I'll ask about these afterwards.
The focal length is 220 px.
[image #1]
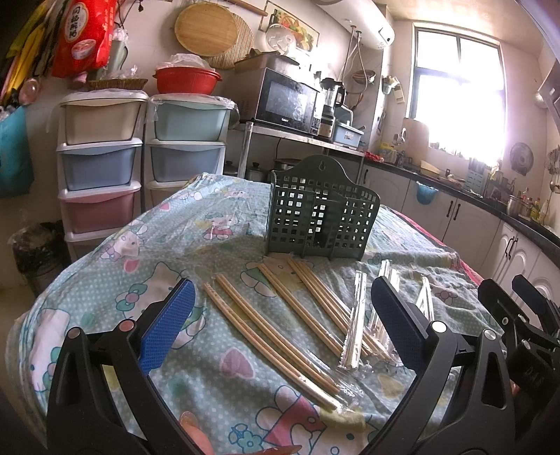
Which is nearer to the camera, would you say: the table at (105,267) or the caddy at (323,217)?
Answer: the table
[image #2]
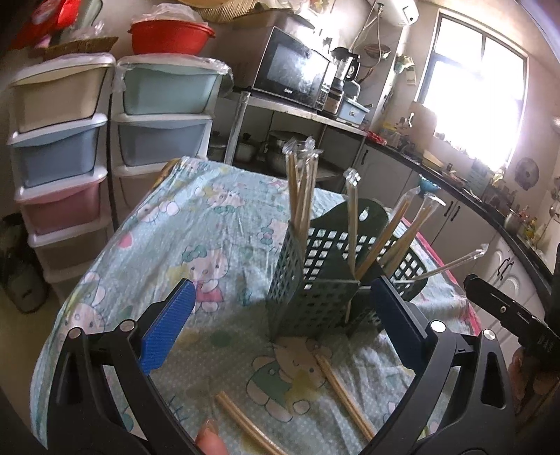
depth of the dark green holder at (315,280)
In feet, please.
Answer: 0.6 ft
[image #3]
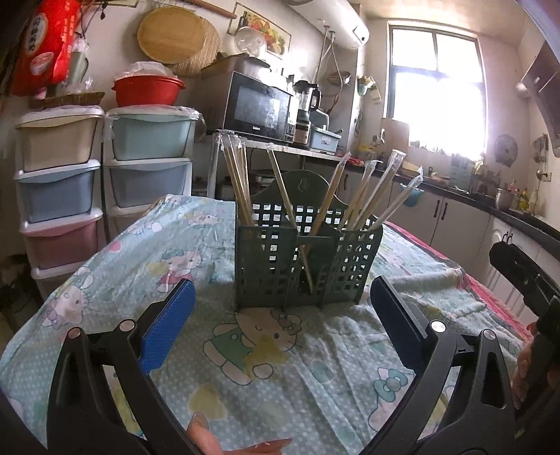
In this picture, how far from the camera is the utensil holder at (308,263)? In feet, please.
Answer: 0.8 ft
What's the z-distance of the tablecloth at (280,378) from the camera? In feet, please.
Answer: 0.5 ft
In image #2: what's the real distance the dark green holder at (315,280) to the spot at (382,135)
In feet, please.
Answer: 6.7 ft
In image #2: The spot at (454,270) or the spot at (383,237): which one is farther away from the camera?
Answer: the spot at (454,270)
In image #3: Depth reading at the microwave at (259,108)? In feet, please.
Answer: 2.8 ft
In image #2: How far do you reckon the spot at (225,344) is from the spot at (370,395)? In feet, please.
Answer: 0.6 ft
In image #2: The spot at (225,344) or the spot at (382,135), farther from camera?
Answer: the spot at (382,135)
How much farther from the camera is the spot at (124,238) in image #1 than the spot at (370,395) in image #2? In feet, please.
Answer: 0.3 ft
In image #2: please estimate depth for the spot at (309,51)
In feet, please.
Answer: 2.2 ft
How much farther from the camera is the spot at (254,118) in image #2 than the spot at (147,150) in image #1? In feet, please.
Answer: 1.5 ft
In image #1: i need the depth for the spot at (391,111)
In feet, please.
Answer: 6.0 ft
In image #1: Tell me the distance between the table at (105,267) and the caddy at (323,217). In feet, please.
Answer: 1.1 ft
